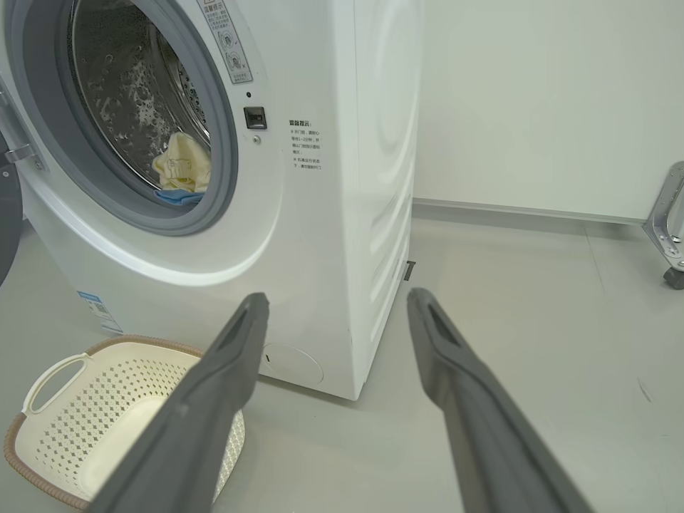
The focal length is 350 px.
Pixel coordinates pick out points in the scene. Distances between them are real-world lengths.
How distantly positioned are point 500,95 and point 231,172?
26.82 inches

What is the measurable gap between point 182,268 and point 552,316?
0.720 metres

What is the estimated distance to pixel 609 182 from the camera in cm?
85.5

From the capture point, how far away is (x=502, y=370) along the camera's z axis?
640 millimetres

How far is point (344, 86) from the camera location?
1.006 ft

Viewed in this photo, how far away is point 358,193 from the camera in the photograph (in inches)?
15.64

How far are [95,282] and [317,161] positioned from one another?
1.768ft

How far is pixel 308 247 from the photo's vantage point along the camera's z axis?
41.0 cm

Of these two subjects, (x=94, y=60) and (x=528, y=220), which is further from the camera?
(x=528, y=220)

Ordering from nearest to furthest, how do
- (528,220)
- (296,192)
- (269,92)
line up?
(269,92) → (296,192) → (528,220)

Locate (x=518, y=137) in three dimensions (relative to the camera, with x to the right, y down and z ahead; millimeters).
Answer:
(423, -284, 840)

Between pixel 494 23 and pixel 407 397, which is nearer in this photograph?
pixel 407 397

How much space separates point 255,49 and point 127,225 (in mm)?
372

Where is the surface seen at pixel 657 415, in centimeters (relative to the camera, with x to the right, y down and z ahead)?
(51.1, 25.7, 55.5)

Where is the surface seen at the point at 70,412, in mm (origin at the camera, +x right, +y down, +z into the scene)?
(-418, 240, 528)

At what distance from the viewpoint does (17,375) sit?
2.281ft

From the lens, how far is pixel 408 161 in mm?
648

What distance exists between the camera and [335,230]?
0.381 meters

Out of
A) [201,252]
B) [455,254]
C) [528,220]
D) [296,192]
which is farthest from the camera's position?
[528,220]

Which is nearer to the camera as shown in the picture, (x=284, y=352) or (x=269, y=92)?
(x=269, y=92)

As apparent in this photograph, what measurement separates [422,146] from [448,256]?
0.290 meters

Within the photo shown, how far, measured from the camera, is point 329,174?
344 mm

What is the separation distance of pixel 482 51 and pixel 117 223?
2.600 feet
